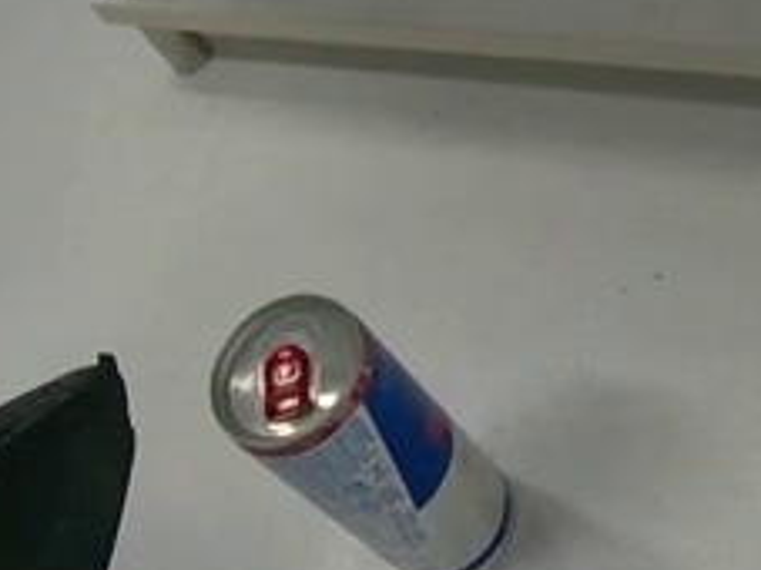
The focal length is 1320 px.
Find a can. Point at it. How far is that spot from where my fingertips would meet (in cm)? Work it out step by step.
Where the fingertips would meet: pixel (499, 402), depth ≈ 14.9 cm
Can: pixel (313, 397), depth ≈ 38.4 cm
Ahead = object depth - fingertip depth = 38.4 - 14.9 = 23.5 cm
Right of the fingertips ≈ -6.3 cm
Down from the fingertips ≈ 2.8 cm
Straight-line distance = √(ahead² + right² + down²) = √(23.5² + (-6.3)² + 2.8²) = 24.5 cm
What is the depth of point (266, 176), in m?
0.63
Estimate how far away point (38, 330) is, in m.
0.63
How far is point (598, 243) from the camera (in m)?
0.54
